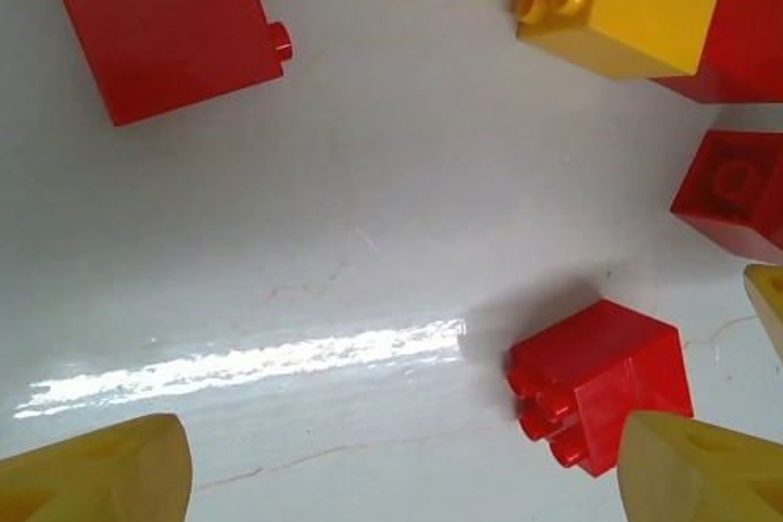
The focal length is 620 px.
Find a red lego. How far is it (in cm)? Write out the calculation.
Location: (608, 364)
Edge pixels: (522, 428), (679, 346)
Span in pixels = sqrt((679 - 522)^2 + (428 - 346)^2) = 177 px
Physical span ≈ 5.3 cm
Distance from the camera = focal length * physical span / span in pixels = 620 * 5.3 / 177 = 18.6 cm
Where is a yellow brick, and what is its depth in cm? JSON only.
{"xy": [619, 2], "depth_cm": 15.3}
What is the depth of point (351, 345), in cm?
17.4
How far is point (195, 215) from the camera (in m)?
0.153
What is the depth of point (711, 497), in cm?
6.7
